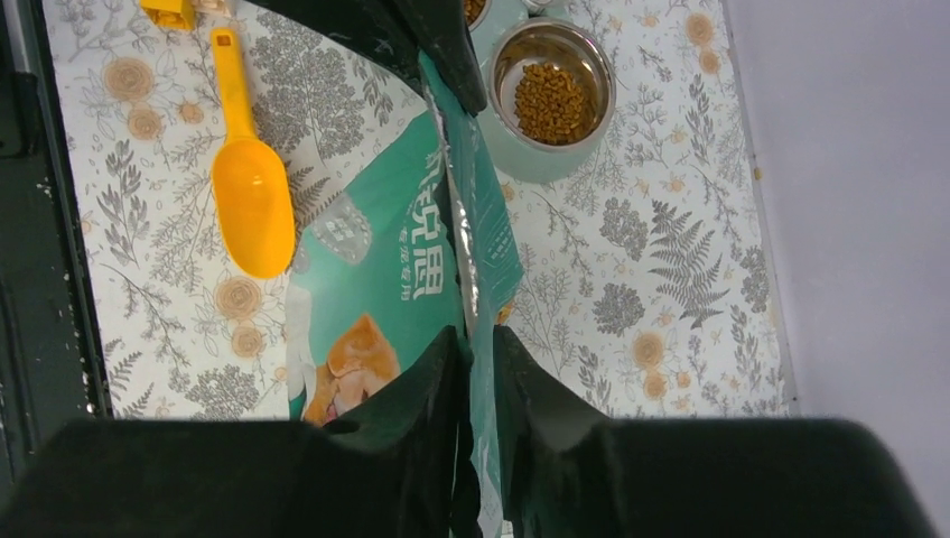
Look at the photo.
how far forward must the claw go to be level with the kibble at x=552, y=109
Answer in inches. roughly 14.7 inches
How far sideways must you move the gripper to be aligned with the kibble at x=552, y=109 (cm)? 7.6 centimeters to the right
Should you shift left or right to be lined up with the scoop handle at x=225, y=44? left
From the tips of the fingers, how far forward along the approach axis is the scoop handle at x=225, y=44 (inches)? roughly 14.0 inches
